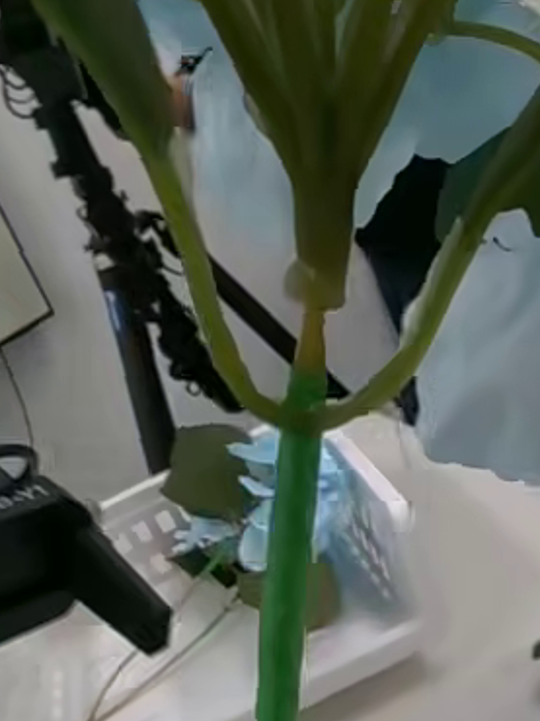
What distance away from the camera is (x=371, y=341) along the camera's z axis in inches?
98.68

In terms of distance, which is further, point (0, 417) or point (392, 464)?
point (0, 417)

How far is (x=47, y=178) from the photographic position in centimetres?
201.5

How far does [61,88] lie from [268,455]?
58.6cm

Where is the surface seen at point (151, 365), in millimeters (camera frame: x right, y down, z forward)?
(-179, 9, 1164)

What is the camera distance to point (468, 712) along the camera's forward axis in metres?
0.503

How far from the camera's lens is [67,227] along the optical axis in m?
2.058

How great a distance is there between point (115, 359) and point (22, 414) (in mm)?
300

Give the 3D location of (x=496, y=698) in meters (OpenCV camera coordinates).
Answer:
(0.156, 0.233, 0.505)

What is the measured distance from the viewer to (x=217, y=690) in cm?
59.5

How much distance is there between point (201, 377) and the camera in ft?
3.587

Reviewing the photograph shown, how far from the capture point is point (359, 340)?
2484 mm

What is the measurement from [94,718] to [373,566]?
0.270 m

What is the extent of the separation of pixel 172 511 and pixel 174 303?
39.3cm

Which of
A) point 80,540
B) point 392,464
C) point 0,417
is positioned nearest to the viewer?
point 80,540

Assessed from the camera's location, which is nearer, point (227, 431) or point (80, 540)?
point (80, 540)

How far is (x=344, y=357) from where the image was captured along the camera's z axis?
247.5 cm

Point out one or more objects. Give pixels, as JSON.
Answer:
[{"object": "blue flower", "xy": [453, 90]}]
